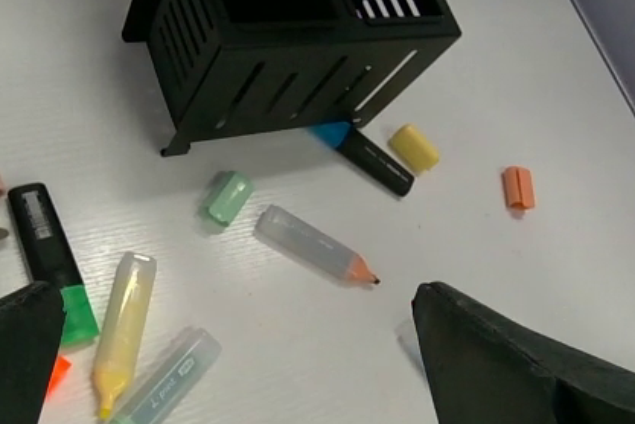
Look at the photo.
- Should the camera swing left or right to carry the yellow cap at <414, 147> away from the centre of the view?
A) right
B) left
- B)
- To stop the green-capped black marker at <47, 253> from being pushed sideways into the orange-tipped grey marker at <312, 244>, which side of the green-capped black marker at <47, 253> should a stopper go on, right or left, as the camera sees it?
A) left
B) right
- B)
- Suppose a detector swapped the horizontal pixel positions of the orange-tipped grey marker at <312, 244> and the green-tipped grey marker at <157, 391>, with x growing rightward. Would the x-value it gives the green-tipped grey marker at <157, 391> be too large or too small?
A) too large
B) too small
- A)
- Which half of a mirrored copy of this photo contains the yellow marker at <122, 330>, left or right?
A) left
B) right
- B)
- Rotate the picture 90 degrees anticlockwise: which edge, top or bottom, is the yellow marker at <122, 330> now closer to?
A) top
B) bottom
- B)
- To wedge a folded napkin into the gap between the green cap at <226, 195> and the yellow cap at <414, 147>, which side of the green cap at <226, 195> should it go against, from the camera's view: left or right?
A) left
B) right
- B)
